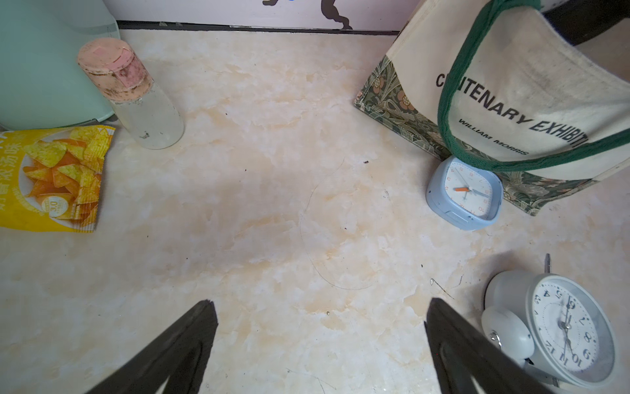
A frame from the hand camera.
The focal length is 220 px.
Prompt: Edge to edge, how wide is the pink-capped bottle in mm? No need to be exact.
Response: 50

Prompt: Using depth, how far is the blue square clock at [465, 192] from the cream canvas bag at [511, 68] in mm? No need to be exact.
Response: 173

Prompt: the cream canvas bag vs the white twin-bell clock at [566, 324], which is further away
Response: white twin-bell clock

